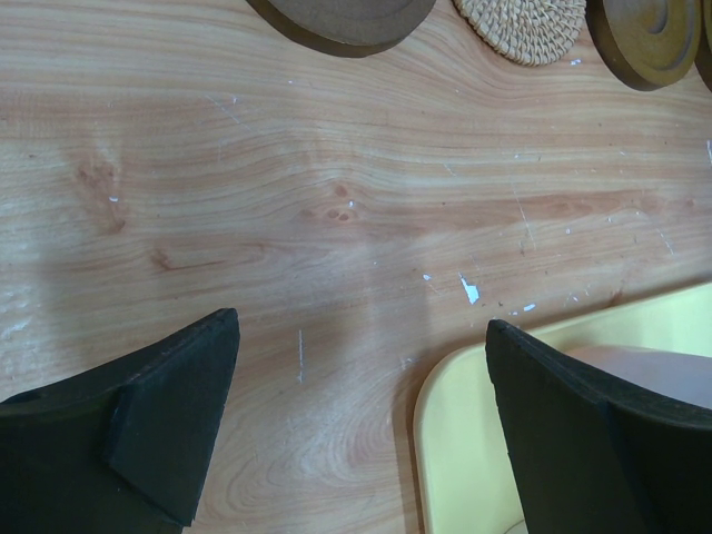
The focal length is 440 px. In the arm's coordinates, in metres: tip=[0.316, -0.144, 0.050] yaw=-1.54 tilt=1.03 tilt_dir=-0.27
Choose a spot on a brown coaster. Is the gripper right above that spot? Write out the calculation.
Brown coaster: pixel (349, 28)
Spot straight below the gripper: (320, 320)
Gap right in the picture ≈ 0.003 m
Gap up in the picture ≈ 0.124 m
Picture right, in the arm's axes = (cos(yaw), sin(yaw)) = (cos(-1.54), sin(-1.54)) = (0.031, -1.000)
Picture up, in the arm's axes = (-sin(yaw), cos(yaw)) = (1.000, 0.031)
Move = gap right * picture right + gap up * picture up = 0.003 * (0.031, -1.000) + 0.124 * (1.000, 0.031) = (0.124, 0.001) m
Target = tip + move = (0.316, -0.144) + (0.124, 0.001) = (0.440, -0.143) m
Distance to move = sqrt(0.124^2 + 0.001^2) = 0.124 m
Lined up (within 0.02 m)? 0.124 >= 0.02, so no
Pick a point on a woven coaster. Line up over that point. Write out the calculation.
Woven coaster: pixel (532, 32)
Spot straight below the gripper: (320, 320)
Gap right in the picture ≈ 0.111 m
Gap up in the picture ≈ 0.158 m
Picture right, in the arm's axes = (cos(yaw), sin(yaw)) = (cos(-1.54), sin(-1.54)) = (0.031, -1.000)
Picture up, in the arm's axes = (-sin(yaw), cos(yaw)) = (1.000, 0.031)
Move = gap right * picture right + gap up * picture up = 0.111 * (0.031, -1.000) + 0.158 * (1.000, 0.031) = (0.161, -0.106) m
Target = tip + move = (0.316, -0.144) + (0.161, -0.106) = (0.477, -0.250) m
Distance to move = sqrt(0.161^2 + (-0.106)^2) = 0.193 m
Lined up before moving (within 0.02 m)? 0.193 >= 0.02, so no
